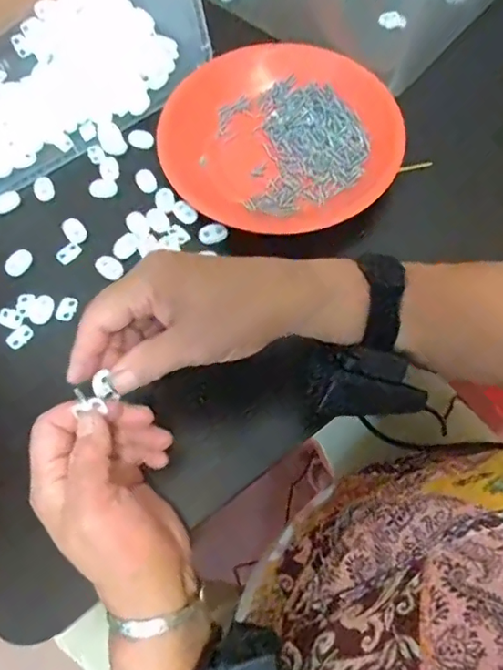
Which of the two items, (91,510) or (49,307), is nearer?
(91,510)

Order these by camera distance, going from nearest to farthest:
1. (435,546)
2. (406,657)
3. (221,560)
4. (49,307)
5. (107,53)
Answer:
(406,657), (435,546), (49,307), (107,53), (221,560)

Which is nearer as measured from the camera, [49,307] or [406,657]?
[406,657]

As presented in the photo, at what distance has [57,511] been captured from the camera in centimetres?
26.7

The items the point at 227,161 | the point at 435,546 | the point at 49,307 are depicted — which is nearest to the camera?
the point at 435,546

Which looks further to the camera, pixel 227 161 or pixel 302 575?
pixel 227 161

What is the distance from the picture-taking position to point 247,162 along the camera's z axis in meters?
0.433

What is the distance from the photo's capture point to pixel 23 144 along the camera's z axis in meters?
0.437

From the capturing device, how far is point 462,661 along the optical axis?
199 mm

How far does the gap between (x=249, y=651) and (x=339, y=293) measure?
0.196 metres

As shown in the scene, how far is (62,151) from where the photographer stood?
0.438 metres

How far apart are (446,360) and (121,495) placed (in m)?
0.228

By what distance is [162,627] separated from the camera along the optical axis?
261 mm

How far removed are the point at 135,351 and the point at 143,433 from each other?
0.053m

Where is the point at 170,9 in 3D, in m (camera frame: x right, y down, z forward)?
(-0.073, -0.296, 0.468)

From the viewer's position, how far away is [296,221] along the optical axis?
1.306ft

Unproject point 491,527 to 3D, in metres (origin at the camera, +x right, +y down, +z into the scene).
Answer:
(0.107, 0.086, 0.230)

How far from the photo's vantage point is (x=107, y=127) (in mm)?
445

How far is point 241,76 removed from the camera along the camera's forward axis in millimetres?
450

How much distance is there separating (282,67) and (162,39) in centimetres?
11.3

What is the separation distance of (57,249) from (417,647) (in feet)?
1.165

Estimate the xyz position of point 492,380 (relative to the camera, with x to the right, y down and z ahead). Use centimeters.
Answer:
(15.9, 3.0, 33.9)

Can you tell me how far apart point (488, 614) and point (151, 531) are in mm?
162
